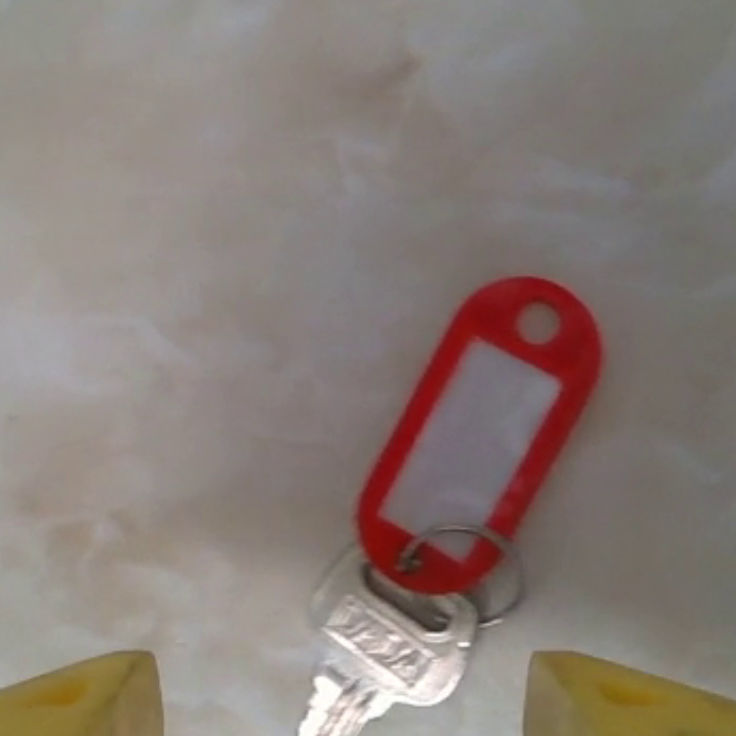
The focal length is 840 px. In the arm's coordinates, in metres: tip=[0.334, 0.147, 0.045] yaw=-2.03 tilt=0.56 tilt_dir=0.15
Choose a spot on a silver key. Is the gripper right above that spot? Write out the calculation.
Silver key: at (388, 660)
Going straight down, the gripper lands at: (418, 612)
Offset right in the picture ≈ -0.005 m
Offset up in the picture ≈ -0.008 m
Picture right, in the arm's axes = (cos(yaw), sin(yaw)) = (cos(-2.03), sin(-2.03)) = (-0.443, -0.896)
Picture up, in the arm's axes = (-sin(yaw), cos(yaw)) = (0.896, -0.443)
Move = offset right × picture right + offset up × picture up = -0.005 × (-0.443, -0.896) + (-0.008) × (0.896, -0.443) = (-0.005, 0.008) m
Target = tip + move = (0.334, 0.147) + (-0.005, 0.008) = (0.329, 0.155) m
Length of the move = √((-0.005)² + 0.008²) = 0.009 m
Lined up (within 0.02 m)? 0.009 < 0.02, so yes
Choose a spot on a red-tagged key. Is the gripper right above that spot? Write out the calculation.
Red-tagged key: at (500, 394)
Going straight down, the gripper lands at: (418, 612)
Offset right in the picture ≈ 0.012 m
Offset up in the picture ≈ 0.033 m
Picture right, in the arm's axes = (cos(yaw), sin(yaw)) = (cos(-2.03), sin(-2.03)) = (-0.443, -0.896)
Picture up, in the arm's axes = (-sin(yaw), cos(yaw)) = (0.896, -0.443)
Move = offset right × picture right + offset up × picture up = 0.012 × (-0.443, -0.896) + 0.033 × (0.896, -0.443) = (0.024, -0.025) m
Target = tip + move = (0.334, 0.147) + (0.024, -0.025) = (0.358, 0.122) m
Length of the move = √(0.024² + (-0.025)²) = 0.035 m
Lined up (within 0.02 m)? 0.035 ≥ 0.02, so no
